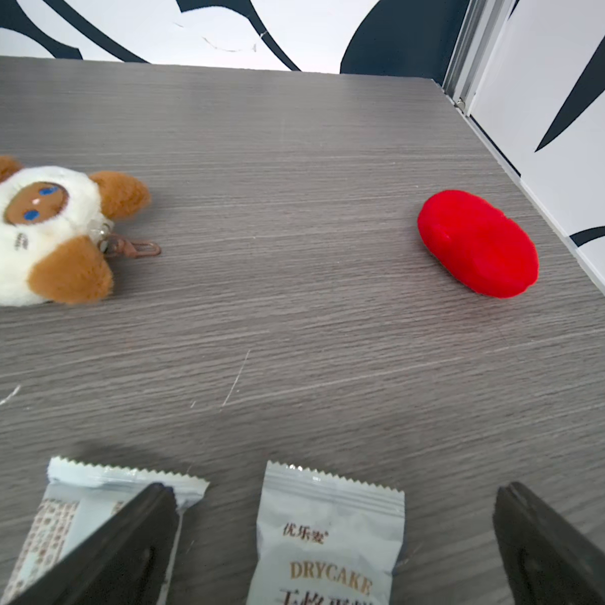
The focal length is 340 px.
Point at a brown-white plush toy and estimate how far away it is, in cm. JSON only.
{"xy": [22, 236], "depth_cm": 14.6}
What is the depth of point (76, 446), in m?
0.135
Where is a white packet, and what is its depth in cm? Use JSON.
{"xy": [328, 545], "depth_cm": 12.1}
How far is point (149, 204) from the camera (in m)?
0.220
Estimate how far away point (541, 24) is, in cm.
34.7
